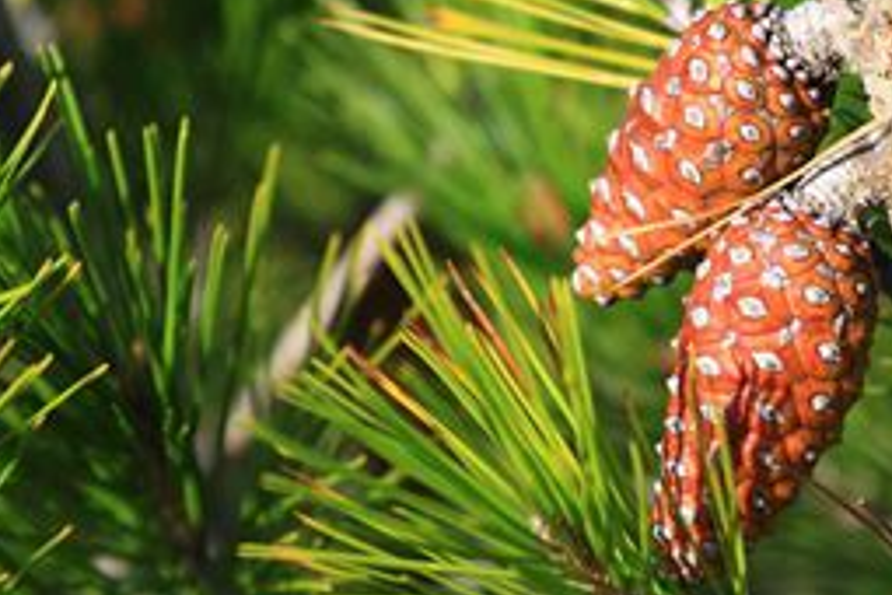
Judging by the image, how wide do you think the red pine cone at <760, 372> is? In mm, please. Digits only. 35
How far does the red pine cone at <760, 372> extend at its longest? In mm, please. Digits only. 73
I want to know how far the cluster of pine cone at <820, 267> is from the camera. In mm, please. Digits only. 729
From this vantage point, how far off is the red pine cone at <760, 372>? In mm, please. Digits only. 727
